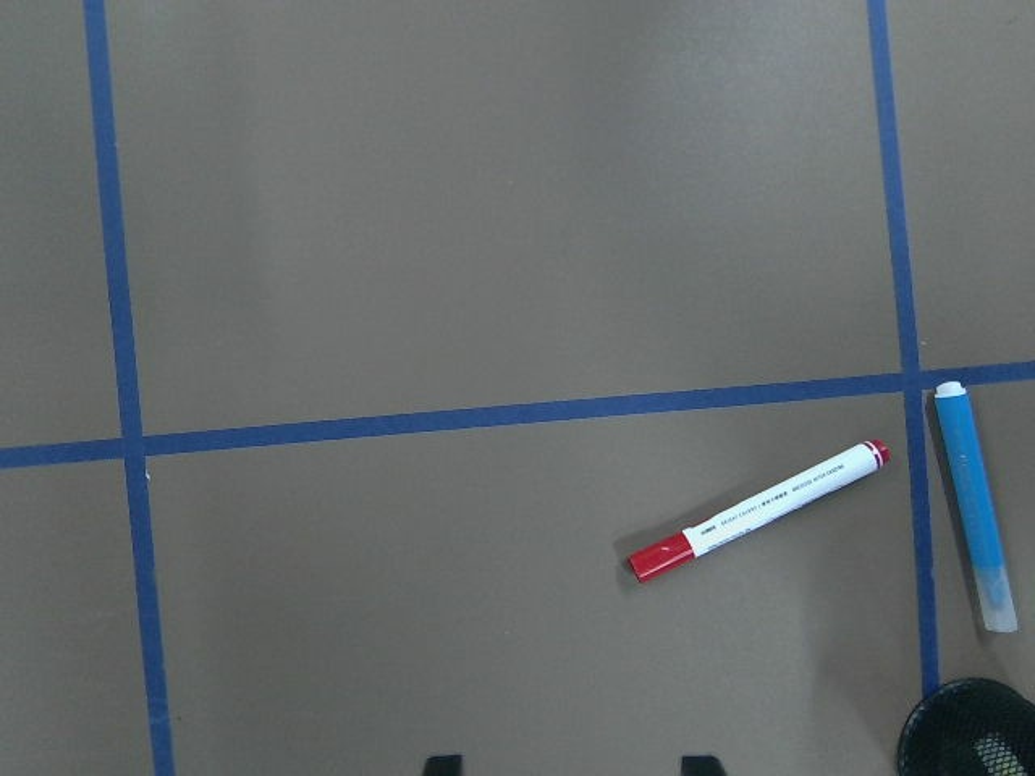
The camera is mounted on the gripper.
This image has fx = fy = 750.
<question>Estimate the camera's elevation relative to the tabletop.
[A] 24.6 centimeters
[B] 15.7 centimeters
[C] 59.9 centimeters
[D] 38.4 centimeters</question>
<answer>[D]</answer>
